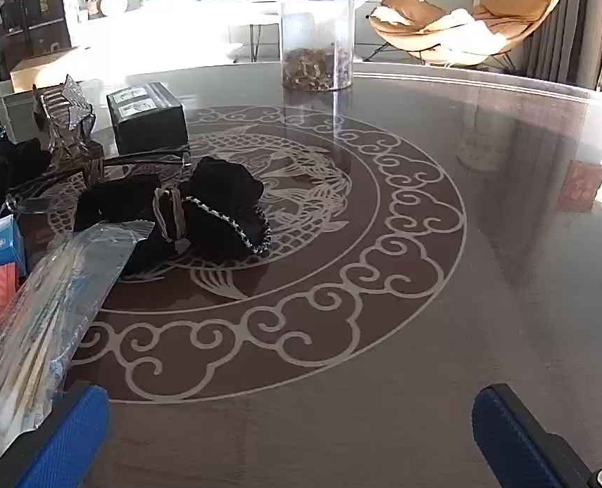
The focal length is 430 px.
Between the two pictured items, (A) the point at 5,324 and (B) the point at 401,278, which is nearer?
(A) the point at 5,324

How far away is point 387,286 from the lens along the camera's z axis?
0.664ft

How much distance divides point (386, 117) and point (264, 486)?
0.343m

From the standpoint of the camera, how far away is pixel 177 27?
2558mm

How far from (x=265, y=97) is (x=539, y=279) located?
337 mm

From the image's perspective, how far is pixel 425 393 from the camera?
15.5cm

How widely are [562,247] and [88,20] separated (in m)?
3.330

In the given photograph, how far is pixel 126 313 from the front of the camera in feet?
0.621

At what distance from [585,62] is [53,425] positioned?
109.21 inches

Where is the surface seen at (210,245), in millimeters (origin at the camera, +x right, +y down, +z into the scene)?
(-45, 1, 211)

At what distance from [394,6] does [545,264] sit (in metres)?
2.076

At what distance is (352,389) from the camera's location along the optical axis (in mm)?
157

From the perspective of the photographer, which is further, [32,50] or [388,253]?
[32,50]

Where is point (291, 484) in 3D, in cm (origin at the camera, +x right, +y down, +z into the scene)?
(-0.3, 7.9, 12.7)

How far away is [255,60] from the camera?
104.06 inches

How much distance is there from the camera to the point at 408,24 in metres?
1.812

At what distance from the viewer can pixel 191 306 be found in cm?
19.3

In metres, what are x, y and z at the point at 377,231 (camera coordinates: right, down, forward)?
(0.042, -0.007, 0.238)

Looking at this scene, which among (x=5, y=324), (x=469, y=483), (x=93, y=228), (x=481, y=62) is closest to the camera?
(x=469, y=483)

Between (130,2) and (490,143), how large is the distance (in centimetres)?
309.2

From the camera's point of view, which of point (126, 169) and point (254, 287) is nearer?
point (254, 287)

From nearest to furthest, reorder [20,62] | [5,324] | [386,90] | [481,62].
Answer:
[5,324] → [386,90] → [481,62] → [20,62]

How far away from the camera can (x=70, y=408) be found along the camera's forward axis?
86mm
